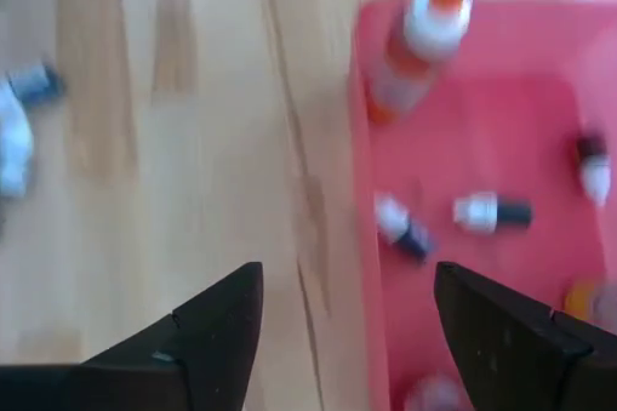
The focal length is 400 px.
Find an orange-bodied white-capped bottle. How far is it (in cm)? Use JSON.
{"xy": [428, 30], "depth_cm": 17.5}
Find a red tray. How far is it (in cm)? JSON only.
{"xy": [563, 66], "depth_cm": 27.9}
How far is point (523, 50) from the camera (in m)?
0.258
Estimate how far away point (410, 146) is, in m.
0.265
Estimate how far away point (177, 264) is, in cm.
24.0
